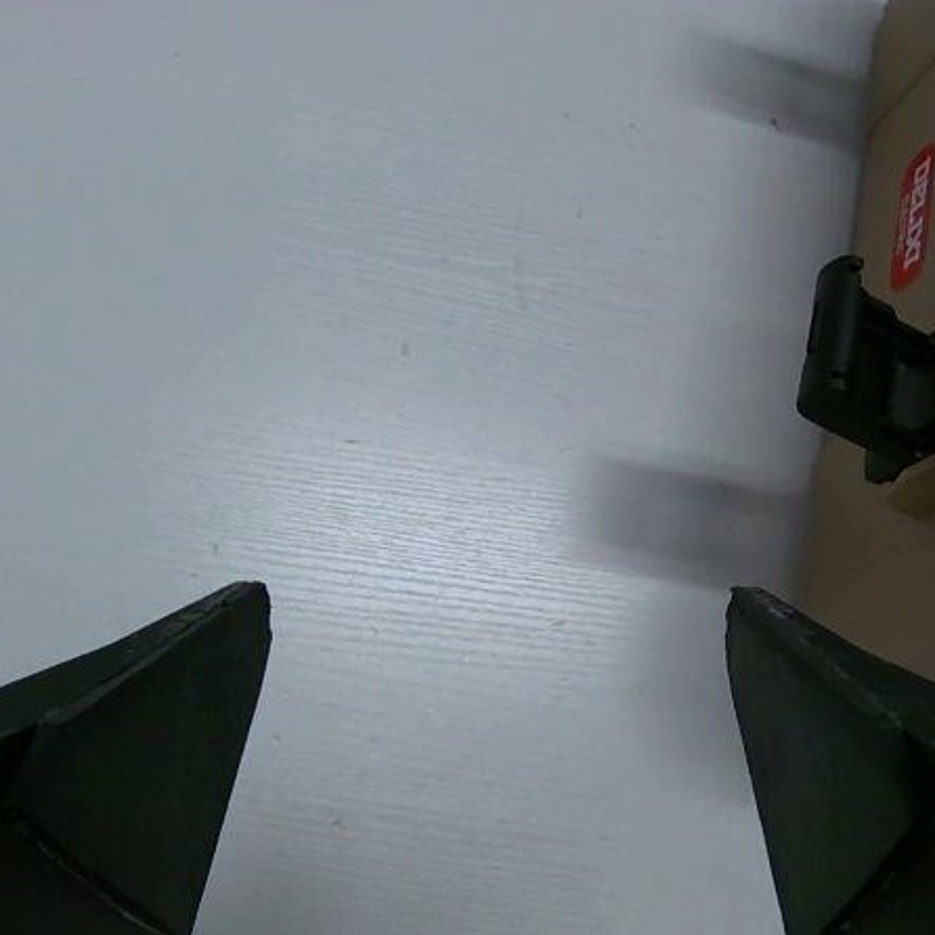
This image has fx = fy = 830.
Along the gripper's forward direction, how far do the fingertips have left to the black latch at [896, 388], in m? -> About 0.118 m.
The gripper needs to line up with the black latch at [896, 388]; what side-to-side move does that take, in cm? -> Right by 12.6 cm.
